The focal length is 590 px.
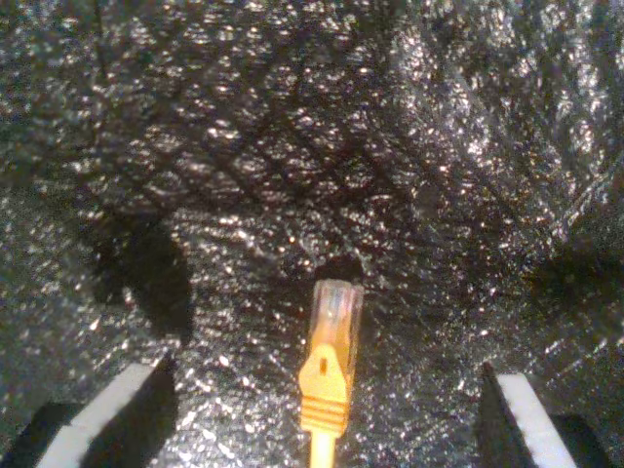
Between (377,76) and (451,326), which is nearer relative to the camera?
(377,76)

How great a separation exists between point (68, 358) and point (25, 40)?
77mm

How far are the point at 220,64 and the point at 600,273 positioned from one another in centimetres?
11.1

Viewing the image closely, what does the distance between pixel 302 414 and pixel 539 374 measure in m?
0.068

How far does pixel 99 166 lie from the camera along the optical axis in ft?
0.450

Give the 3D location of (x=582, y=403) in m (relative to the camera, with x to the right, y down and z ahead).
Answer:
(0.076, 0.049, 0.172)

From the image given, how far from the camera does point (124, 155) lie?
0.137 m

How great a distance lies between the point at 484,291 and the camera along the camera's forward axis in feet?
0.515

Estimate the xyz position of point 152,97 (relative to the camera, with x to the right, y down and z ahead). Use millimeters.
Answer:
(-37, -30, 133)

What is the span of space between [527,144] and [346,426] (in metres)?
0.089

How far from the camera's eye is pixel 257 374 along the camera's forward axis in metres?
0.158

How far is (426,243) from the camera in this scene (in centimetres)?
15.1

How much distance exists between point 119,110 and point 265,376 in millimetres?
77

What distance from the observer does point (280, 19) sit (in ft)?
0.425

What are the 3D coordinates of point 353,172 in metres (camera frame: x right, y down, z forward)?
(0.008, -0.014, 0.143)

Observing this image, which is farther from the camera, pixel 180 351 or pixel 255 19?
pixel 180 351

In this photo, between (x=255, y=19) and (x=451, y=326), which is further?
(x=451, y=326)

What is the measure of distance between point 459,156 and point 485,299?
0.132ft

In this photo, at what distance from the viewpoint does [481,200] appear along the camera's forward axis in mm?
148

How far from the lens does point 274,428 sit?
164mm

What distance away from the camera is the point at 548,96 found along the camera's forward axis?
141 millimetres
